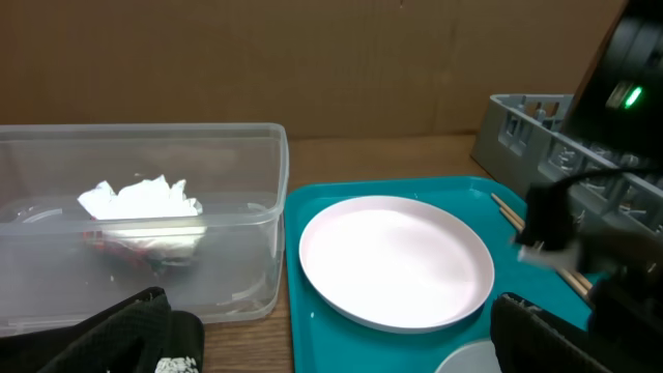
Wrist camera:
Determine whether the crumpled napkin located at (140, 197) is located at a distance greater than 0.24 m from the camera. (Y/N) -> Y
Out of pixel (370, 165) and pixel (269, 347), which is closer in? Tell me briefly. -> Between pixel (370, 165) and pixel (269, 347), the one that comes first in depth is pixel (269, 347).
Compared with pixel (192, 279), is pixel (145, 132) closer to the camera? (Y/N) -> N
